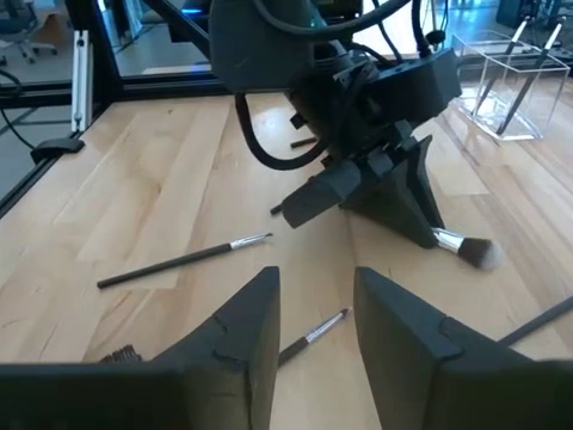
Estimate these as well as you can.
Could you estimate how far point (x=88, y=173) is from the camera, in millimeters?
Estimated at 438 mm.
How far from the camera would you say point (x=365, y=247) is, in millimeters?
Depth: 314 mm.
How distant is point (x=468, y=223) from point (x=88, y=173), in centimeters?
Straight line: 39.8 cm.
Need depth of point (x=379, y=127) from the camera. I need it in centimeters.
Approximately 27.3 cm.
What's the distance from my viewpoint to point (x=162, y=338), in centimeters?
I'd estimate 25.3 cm.
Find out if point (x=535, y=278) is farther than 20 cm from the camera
Yep.
